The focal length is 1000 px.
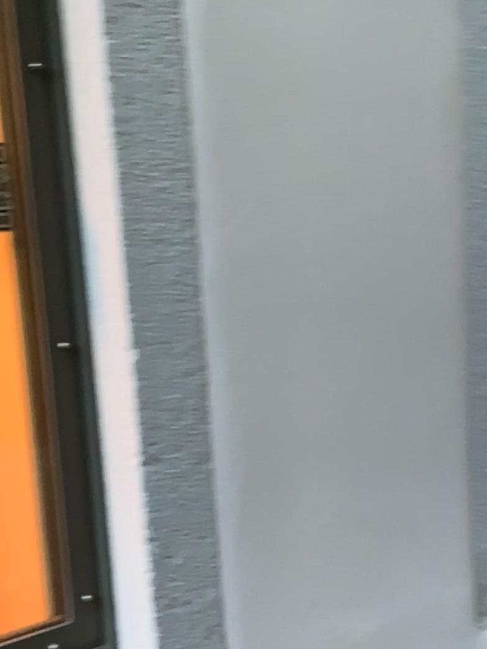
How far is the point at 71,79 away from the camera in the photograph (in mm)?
1661

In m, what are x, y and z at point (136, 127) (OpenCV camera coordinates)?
(-0.18, -0.33, 1.67)

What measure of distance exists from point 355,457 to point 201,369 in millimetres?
418

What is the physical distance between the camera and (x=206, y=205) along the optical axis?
1732 mm

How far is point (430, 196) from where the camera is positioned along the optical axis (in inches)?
80.6

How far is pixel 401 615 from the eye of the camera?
2085 millimetres

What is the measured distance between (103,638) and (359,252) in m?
0.88

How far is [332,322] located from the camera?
1917 millimetres

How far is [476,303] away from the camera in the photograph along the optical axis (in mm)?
2133

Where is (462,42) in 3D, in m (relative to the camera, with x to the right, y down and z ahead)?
(0.45, -0.57, 2.06)

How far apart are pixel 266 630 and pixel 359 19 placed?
117 cm

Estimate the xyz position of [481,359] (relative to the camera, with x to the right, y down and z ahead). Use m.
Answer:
(0.51, 0.08, 2.15)

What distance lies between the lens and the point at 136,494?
1.73 metres

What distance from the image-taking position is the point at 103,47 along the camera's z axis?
1625 mm

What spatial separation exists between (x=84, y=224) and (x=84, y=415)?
34cm

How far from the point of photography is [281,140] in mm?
1819
